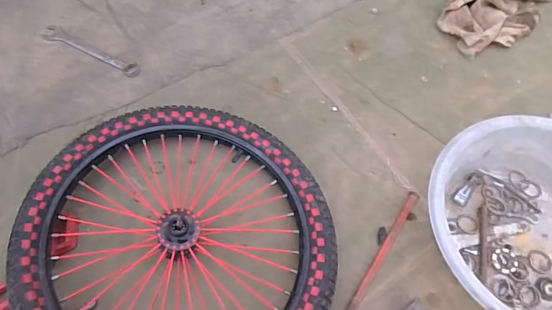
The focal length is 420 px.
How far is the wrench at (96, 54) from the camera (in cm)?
89.5
